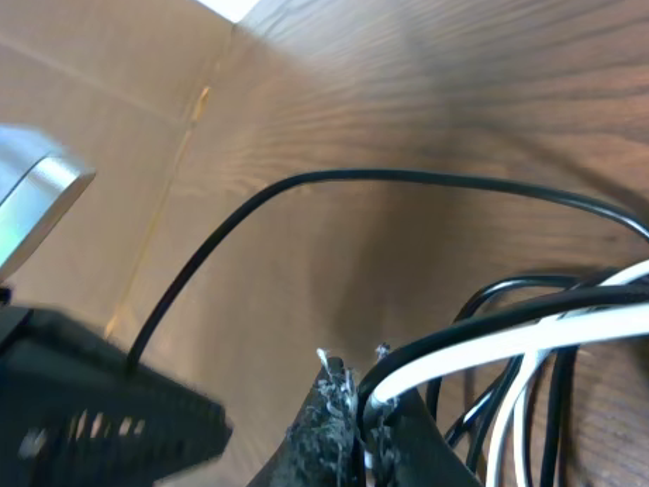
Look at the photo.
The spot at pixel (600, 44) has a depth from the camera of 160 millimeters.
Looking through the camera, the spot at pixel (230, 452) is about 293 millimeters away.
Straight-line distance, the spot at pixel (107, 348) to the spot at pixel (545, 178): 172 millimeters.
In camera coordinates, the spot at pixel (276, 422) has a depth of 259 millimeters.
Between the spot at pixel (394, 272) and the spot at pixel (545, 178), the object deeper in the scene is the spot at pixel (394, 272).
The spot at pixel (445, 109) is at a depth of 226 millimeters.
